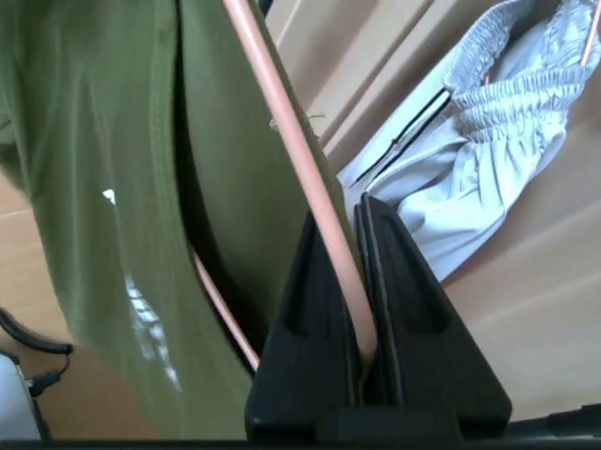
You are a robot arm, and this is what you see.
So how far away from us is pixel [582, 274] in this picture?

approx. 22.5 in

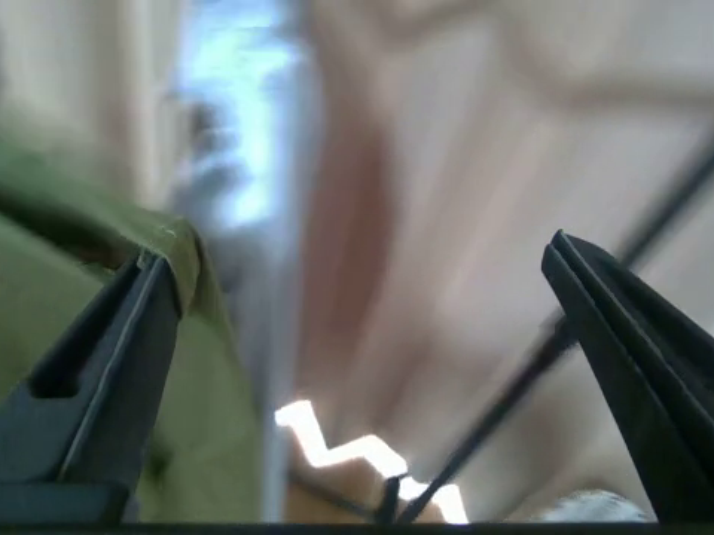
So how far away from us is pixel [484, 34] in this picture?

approx. 19.3 in

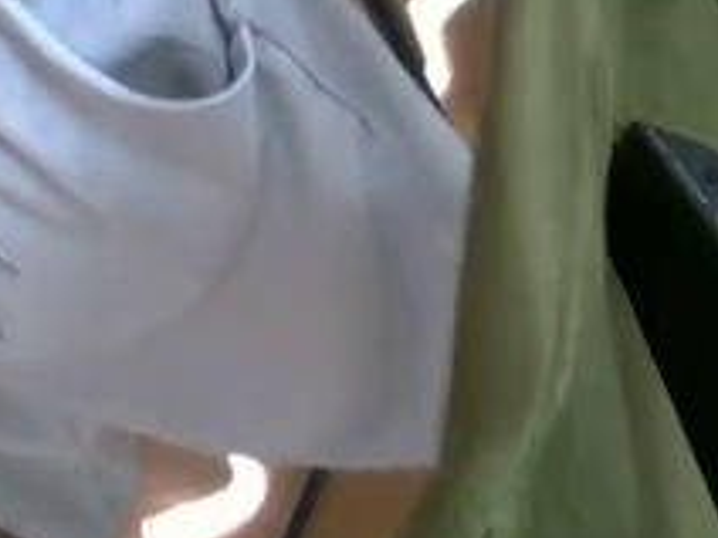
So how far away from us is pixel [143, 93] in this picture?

approx. 17.1 in

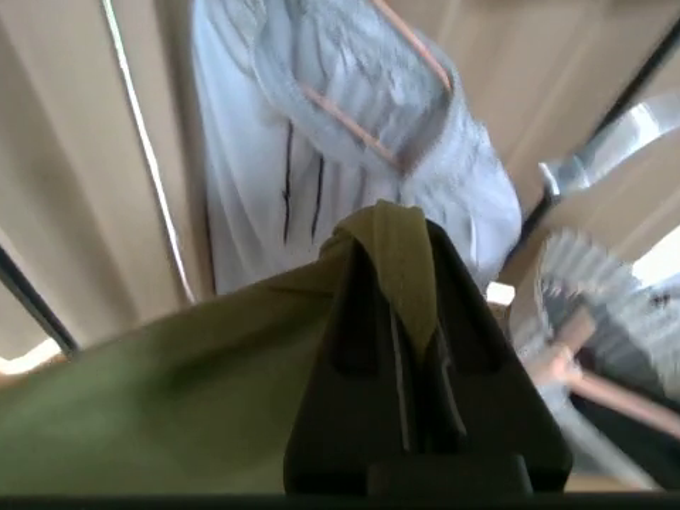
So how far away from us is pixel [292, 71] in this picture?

approx. 16.2 in

